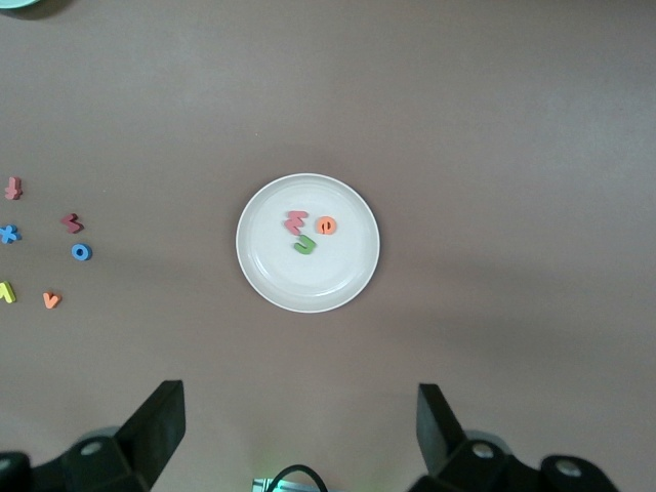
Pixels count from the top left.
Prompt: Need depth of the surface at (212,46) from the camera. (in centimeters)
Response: 51.9cm, roughly.

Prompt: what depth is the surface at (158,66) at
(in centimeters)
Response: Estimated at 52.8cm.

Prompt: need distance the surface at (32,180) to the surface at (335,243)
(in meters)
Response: Around 0.452m.

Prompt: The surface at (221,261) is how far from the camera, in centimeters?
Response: It's 59.0cm away.

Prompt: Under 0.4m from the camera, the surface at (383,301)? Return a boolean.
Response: false

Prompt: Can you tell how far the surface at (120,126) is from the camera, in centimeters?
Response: Estimated at 54.9cm.

